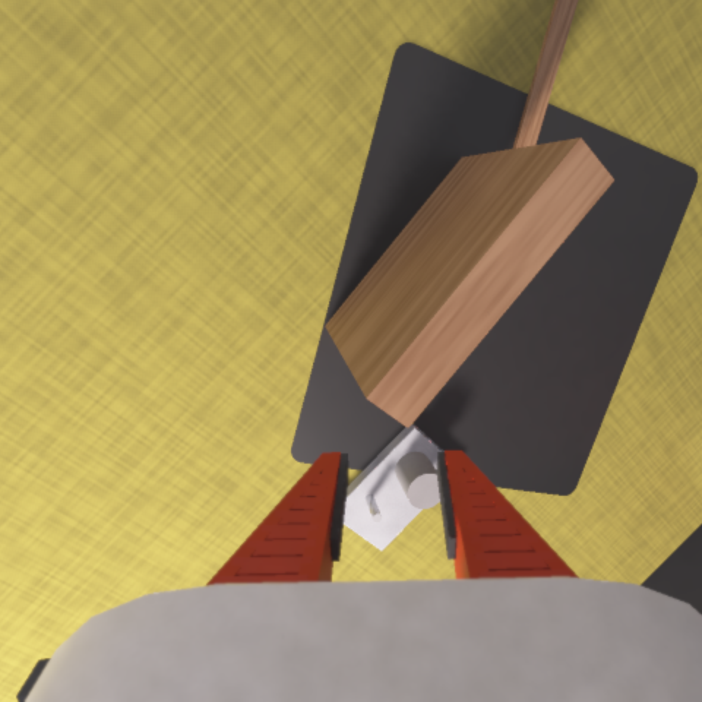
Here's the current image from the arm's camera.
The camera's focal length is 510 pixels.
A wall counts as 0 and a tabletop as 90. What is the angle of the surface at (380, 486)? 90 degrees
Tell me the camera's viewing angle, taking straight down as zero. 20 degrees
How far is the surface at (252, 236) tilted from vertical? 90 degrees
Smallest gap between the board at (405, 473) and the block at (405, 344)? 74 mm
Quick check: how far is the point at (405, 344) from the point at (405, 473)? 161 mm
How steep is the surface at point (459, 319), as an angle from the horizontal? 0 degrees
